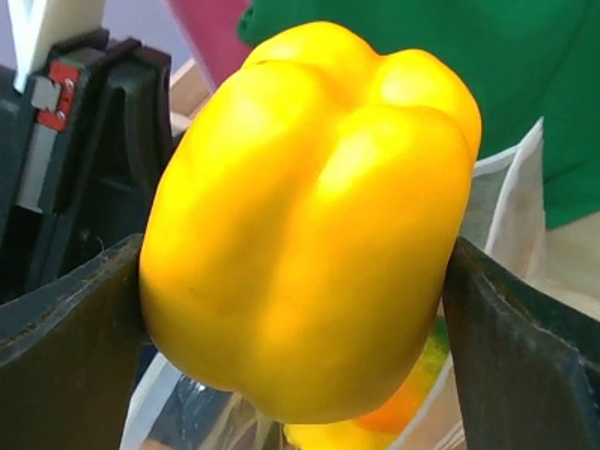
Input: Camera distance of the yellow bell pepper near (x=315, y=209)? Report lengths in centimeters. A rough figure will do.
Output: approximately 11 cm
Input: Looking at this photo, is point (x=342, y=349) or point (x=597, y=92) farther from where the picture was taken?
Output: point (x=597, y=92)
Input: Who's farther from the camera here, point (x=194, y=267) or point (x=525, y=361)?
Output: point (x=194, y=267)
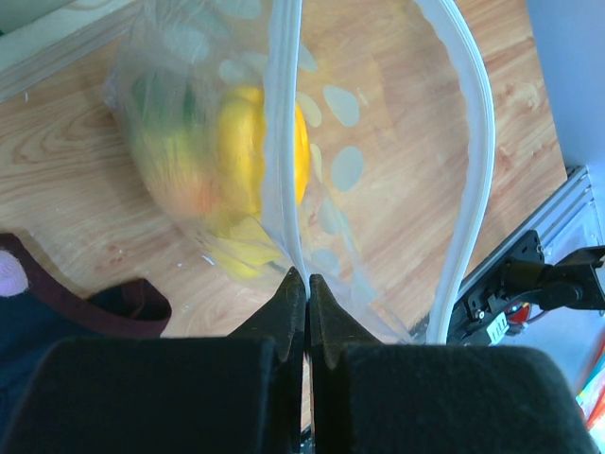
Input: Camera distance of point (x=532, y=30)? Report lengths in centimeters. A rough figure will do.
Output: approximately 60 cm
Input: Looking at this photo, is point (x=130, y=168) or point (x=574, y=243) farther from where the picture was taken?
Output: point (x=574, y=243)
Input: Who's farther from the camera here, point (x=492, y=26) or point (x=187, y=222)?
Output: point (x=492, y=26)
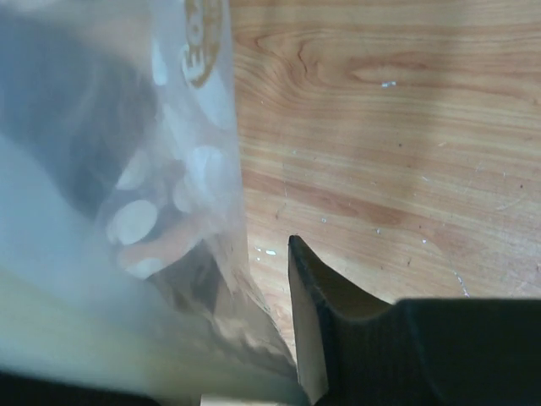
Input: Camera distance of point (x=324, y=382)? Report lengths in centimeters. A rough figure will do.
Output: approximately 7 cm
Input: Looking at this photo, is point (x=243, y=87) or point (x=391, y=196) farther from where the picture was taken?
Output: point (x=243, y=87)
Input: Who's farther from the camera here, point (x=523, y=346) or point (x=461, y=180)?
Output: point (x=461, y=180)
